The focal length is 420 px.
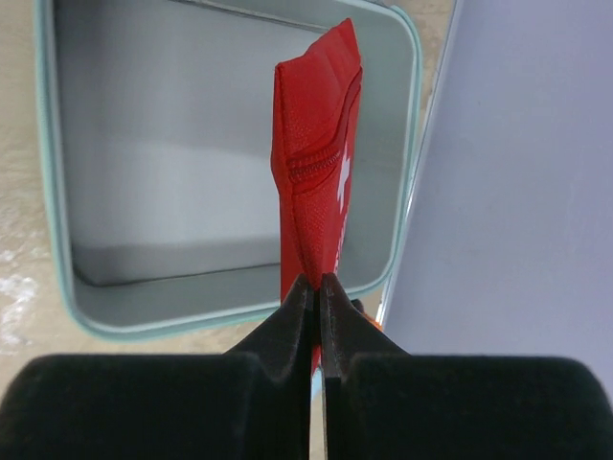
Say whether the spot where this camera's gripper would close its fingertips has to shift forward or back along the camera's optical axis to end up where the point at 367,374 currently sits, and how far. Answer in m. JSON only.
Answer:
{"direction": "back", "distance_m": 0.116}

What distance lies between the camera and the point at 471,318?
427 millimetres

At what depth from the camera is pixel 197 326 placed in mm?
275

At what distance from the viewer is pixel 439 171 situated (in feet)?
1.563

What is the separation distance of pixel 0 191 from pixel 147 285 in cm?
11.2

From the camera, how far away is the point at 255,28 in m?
0.326

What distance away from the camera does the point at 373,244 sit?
37.2 centimetres

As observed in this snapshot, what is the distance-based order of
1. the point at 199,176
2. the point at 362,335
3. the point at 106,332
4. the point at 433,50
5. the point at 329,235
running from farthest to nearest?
the point at 433,50 → the point at 199,176 → the point at 106,332 → the point at 329,235 → the point at 362,335

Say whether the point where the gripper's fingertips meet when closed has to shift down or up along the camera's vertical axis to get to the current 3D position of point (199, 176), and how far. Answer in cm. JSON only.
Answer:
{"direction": "up", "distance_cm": 5.9}

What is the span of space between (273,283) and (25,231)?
0.178 m

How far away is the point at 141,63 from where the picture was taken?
0.958ft

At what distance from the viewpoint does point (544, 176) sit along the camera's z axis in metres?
0.372

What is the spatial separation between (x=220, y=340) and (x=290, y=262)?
0.272 metres

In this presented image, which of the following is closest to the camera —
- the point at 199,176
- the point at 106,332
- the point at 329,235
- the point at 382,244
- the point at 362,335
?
the point at 362,335

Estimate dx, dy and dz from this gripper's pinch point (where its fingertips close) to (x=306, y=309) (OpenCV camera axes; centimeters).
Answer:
(-0.4, 0.2, -4.4)

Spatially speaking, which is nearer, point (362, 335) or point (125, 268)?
point (362, 335)

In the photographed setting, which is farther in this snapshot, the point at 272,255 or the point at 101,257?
the point at 272,255

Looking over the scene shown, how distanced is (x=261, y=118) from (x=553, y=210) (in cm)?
26.8

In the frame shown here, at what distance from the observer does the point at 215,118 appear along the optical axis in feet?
1.072

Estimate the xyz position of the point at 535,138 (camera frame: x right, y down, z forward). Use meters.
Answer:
(0.215, -0.086, 0.382)

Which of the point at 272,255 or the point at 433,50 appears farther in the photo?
the point at 433,50

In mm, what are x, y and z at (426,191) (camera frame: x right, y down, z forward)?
(143, -46, 490)

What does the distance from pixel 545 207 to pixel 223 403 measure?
40.5 centimetres

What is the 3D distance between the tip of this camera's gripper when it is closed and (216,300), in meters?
0.168

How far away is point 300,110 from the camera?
0.123 m

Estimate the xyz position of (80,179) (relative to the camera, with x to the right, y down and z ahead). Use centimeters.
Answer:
(-15.4, -3.4, 28.9)

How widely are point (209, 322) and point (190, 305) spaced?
21mm
